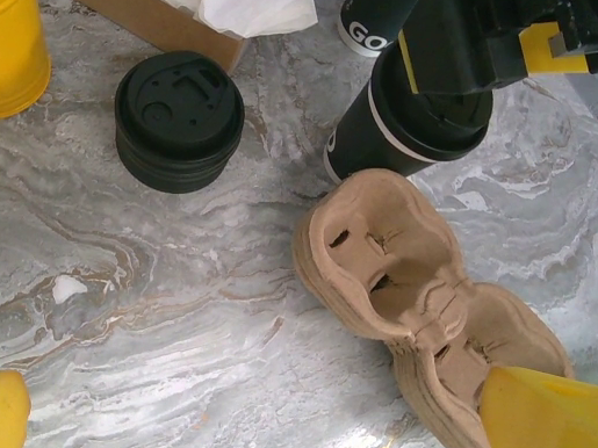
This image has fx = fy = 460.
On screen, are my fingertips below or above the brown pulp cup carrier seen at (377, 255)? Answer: The fingertips appear below the brown pulp cup carrier seen at (377, 255) in the photo.
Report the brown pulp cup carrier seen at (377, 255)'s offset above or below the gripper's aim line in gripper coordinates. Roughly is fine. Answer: Move 4in down.
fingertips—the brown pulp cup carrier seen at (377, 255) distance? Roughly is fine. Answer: Something like 11in.
